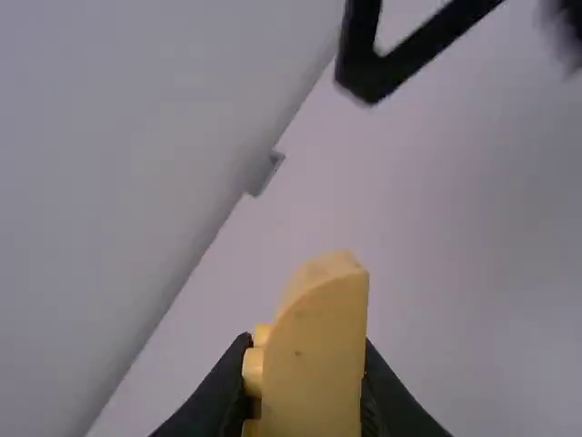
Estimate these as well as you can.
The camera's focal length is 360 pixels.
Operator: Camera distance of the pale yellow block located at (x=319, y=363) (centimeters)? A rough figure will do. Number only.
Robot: 7
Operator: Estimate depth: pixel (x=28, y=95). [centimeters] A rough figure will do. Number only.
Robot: 31
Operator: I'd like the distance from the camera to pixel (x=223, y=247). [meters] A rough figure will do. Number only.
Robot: 0.44
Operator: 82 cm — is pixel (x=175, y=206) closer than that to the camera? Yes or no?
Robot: yes
